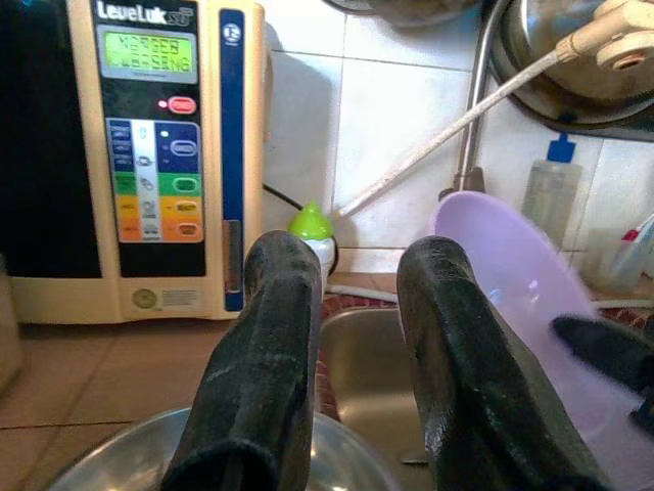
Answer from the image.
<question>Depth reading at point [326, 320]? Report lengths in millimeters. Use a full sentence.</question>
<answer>Relative to the camera, point [326, 320] sits at a depth of 461 millimetres.</answer>
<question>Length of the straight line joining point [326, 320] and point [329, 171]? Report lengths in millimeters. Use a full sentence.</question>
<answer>Point [326, 320] and point [329, 171] sit about 194 millimetres from each other.</answer>
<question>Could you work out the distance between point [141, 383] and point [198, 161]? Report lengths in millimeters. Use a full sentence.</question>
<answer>The direct distance between point [141, 383] and point [198, 161] works out to 184 millimetres.</answer>
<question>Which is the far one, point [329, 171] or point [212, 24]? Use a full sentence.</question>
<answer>Comparing how far point [329, 171] and point [212, 24] are from the camera, the farther is point [329, 171].</answer>
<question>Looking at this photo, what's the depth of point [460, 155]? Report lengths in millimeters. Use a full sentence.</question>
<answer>Point [460, 155] appears at a camera distance of 538 millimetres.</answer>
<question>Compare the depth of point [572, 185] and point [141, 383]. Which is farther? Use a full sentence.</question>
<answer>Checking point [572, 185] against point [141, 383], the farther from the camera turns out to be point [572, 185].</answer>
